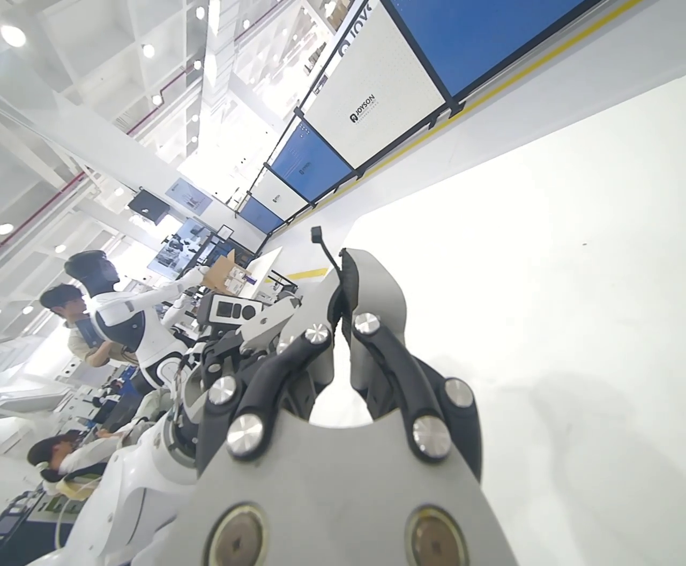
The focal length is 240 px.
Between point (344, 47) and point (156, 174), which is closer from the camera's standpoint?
point (344, 47)

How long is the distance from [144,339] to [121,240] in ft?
13.43

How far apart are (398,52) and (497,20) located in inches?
26.97

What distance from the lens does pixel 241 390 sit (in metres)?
0.07

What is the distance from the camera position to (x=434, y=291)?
36.7 cm

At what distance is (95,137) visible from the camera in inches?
108.71

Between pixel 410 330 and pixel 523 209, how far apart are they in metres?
0.23

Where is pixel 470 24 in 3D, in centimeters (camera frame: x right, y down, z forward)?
(76.5, -166.3, 164.8)

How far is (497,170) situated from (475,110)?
1962 millimetres

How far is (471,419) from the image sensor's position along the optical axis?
6.3cm

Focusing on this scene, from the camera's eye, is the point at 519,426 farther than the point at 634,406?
Yes

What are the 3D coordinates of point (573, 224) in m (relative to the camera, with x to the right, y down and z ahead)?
(0.242, -0.047, 0.271)

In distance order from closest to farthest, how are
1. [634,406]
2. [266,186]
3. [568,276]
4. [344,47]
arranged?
[634,406]
[568,276]
[344,47]
[266,186]

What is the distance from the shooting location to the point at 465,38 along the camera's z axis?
1715 millimetres

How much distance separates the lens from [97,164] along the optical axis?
278.6 centimetres

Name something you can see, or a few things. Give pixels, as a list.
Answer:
- thin black zip tie [327, 249]

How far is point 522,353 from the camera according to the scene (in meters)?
0.24

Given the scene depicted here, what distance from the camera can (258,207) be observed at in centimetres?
442.8
